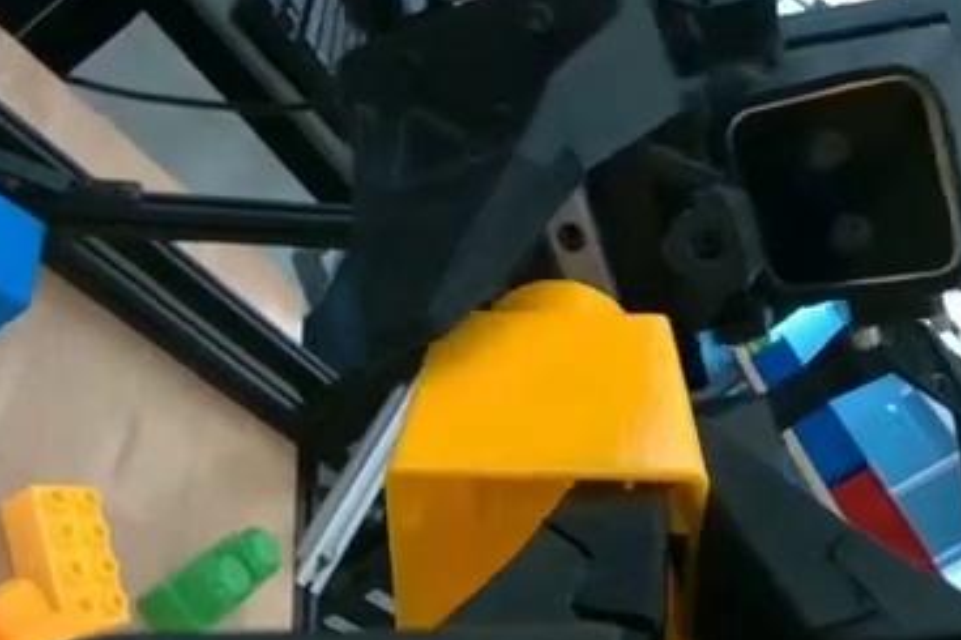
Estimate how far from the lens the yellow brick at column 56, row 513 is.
35.0 cm.
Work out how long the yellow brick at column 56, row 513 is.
5.5 cm.
